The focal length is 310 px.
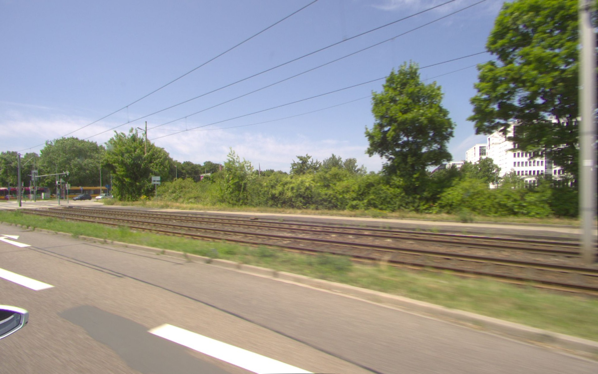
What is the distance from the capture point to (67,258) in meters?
7.54

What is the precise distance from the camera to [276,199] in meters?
26.5

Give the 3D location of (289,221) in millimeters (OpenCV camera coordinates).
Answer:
(-526, 1495, 16820)

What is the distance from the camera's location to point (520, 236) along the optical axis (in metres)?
10.4

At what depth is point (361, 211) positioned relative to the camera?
2063 centimetres

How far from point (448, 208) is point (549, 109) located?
6.69m

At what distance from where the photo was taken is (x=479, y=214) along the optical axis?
17.0 m

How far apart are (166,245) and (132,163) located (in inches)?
1500

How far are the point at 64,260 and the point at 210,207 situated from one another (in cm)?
2395

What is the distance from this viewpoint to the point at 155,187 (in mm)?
42748

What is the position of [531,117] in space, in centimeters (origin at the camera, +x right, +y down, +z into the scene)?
(1259, -395, 1660)

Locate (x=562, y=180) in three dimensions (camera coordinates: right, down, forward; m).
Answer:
(13.30, -0.60, 15.45)

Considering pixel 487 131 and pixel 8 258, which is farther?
pixel 487 131

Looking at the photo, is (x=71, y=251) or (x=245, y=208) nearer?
(x=71, y=251)

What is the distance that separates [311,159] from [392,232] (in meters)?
38.2

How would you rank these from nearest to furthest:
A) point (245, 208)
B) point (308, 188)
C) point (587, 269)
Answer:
point (587, 269) → point (308, 188) → point (245, 208)

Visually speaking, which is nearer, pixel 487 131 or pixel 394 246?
pixel 394 246

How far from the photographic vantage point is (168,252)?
8.02 metres

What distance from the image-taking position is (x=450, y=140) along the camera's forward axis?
19701 mm

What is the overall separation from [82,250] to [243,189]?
68.6 feet

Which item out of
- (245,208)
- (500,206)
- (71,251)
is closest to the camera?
(71,251)

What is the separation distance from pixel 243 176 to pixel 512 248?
24293 millimetres

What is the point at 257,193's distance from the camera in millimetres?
28692
